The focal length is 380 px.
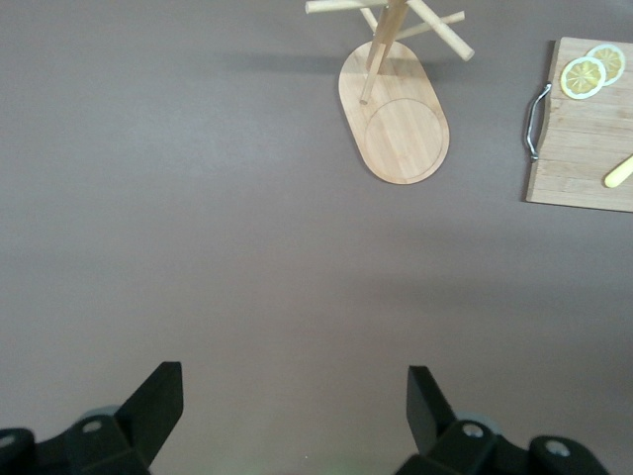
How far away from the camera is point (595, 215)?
605mm

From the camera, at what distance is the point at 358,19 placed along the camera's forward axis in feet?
1.874

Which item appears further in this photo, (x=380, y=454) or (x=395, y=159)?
(x=380, y=454)

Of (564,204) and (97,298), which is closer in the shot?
(564,204)

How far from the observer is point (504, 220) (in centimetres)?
61.1

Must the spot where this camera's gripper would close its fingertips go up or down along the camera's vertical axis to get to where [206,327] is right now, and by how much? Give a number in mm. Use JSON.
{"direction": "down", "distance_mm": 83}

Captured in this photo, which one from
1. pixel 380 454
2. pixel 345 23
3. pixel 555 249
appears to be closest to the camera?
pixel 345 23

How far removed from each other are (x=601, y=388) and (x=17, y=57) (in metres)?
1.095

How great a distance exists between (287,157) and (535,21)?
42.1 cm

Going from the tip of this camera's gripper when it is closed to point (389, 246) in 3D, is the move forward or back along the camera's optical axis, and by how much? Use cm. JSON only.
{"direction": "forward", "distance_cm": 45.8}

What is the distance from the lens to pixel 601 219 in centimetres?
60.6

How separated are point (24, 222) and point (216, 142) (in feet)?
1.154

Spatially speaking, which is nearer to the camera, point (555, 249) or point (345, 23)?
point (345, 23)

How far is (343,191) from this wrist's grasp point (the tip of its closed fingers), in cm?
47.1

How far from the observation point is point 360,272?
630 mm

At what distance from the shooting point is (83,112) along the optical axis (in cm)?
60.2

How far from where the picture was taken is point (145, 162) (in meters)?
0.612

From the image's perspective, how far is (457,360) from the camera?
65.0cm

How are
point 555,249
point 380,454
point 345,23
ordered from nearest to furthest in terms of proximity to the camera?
point 345,23 < point 555,249 < point 380,454

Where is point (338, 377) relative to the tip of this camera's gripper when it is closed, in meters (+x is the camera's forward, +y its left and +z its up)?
(0.496, -0.044, -0.172)

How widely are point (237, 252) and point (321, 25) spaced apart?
14.76 inches

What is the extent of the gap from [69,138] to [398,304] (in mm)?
596

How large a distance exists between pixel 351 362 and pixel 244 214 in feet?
1.012

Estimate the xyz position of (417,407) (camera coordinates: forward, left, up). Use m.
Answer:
(0.133, -0.034, -0.058)

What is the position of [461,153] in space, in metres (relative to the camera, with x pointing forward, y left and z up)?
(0.597, -0.222, 0.137)

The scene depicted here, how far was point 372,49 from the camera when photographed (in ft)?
1.677

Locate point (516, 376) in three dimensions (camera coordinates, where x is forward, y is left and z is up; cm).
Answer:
(65.2, -33.8, -23.1)
